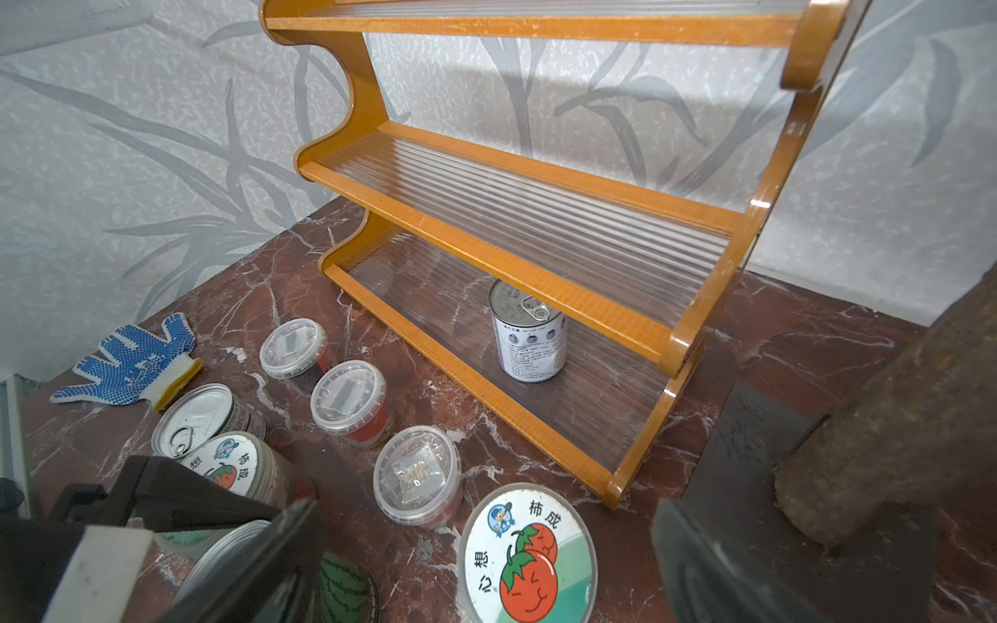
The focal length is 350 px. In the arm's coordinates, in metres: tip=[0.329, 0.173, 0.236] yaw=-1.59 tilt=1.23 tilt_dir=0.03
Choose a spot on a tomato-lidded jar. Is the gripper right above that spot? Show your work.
Tomato-lidded jar: at (530, 556)
Going straight down, the gripper lands at: (528, 596)
Offset right in the picture: about 0.003 m
Offset up in the picture: about 0.018 m
Picture right, in the arm's axes = (cos(yaw), sin(yaw)) = (cos(-1.59), sin(-1.59)) = (-0.019, -1.000)
Picture up, in the arm's axes = (-sin(yaw), cos(yaw)) = (1.000, -0.019)
Move = offset right * picture right + offset up * picture up = 0.003 * (-0.019, -1.000) + 0.018 * (1.000, -0.019) = (0.018, -0.003) m
New position = tip + move = (0.329, 0.173) + (0.018, -0.003) = (0.347, 0.170) m
Distance to move = sqrt(0.018^2 + (-0.003)^2) = 0.018 m
Lined up (within 0.02 m)? 0.018 < 0.02, so yes
